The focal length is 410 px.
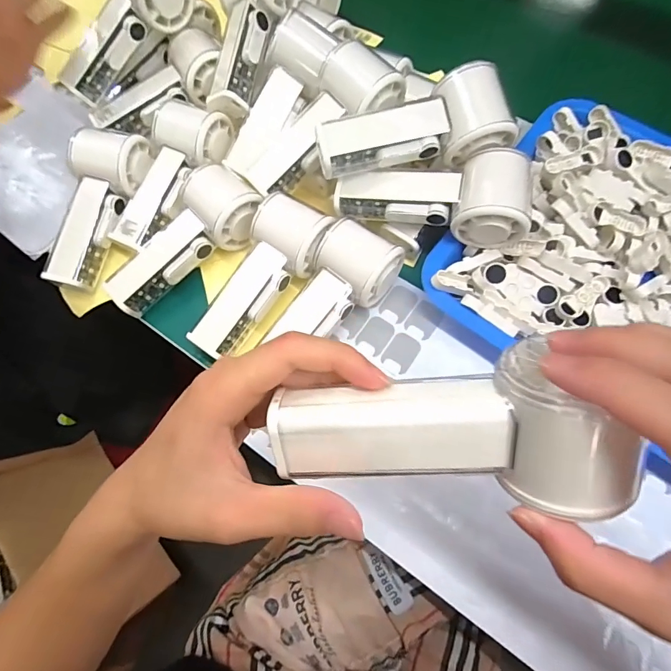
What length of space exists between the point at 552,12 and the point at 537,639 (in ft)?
4.27

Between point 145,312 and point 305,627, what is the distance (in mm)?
325

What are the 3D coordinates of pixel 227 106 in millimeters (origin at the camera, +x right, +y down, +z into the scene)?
(-100, -212, 385)

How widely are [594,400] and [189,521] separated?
0.16m

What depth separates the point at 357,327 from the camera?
36.1 cm

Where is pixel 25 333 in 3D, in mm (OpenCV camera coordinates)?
(-395, -2, 527)

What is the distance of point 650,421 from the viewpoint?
0.12m

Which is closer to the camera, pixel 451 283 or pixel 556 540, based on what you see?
pixel 556 540

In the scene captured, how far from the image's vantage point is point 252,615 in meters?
0.40

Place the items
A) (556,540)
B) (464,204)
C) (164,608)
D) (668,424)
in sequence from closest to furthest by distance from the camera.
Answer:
(668,424)
(556,540)
(464,204)
(164,608)

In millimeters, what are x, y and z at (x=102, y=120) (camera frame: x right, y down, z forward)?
(-229, -212, 407)

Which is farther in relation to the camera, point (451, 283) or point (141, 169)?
point (141, 169)

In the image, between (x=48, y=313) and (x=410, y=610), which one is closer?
(x=410, y=610)

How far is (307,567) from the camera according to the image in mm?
411

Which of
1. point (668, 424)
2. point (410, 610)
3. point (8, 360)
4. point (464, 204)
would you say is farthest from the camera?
point (8, 360)

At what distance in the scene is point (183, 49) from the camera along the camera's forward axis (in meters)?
0.42

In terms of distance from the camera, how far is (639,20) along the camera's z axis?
911mm

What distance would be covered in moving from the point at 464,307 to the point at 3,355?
0.56m

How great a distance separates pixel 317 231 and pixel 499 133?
0.514ft

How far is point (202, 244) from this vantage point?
0.36 metres

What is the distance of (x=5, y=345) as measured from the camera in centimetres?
52.0

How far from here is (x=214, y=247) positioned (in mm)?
370

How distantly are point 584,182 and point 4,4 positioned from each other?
500 mm
